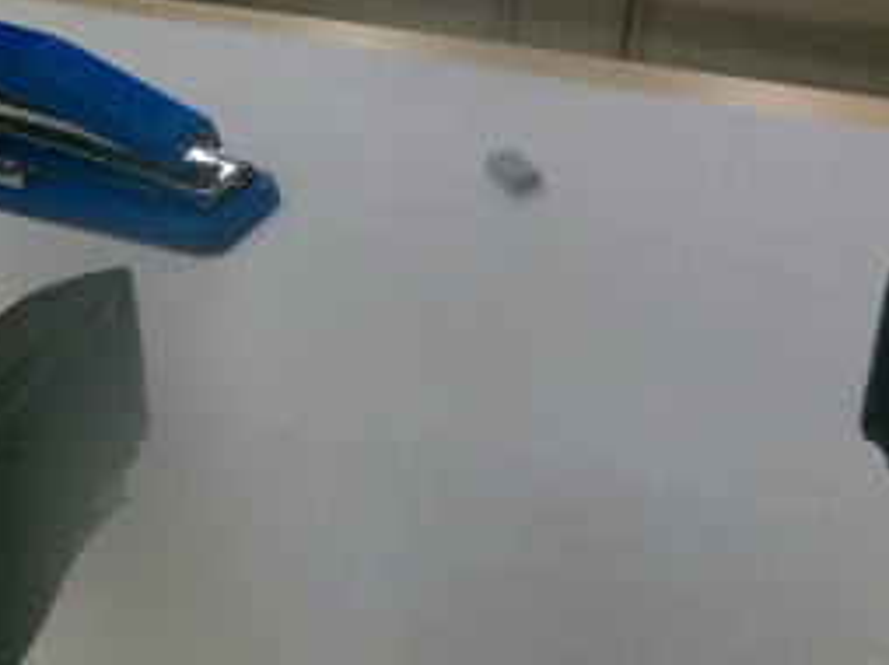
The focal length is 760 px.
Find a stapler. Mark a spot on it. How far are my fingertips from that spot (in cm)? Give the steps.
Where the fingertips would meet: pixel (492, 288), depth: about 11.2 cm
Stapler: pixel (92, 155), depth: about 28.7 cm
Ahead = object depth - fingertip depth = 28.7 - 11.2 = 17.5 cm
Right of the fingertips: about -13.7 cm
Down from the fingertips: about -4.0 cm
Distance = sqrt(ahead^2 + right^2 + down^2) = sqrt(17.5^2 + (-13.7)^2 + (-4.0)^2) = 22.6 cm
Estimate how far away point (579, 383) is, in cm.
22.0
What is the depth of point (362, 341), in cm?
23.4
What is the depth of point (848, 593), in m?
0.166
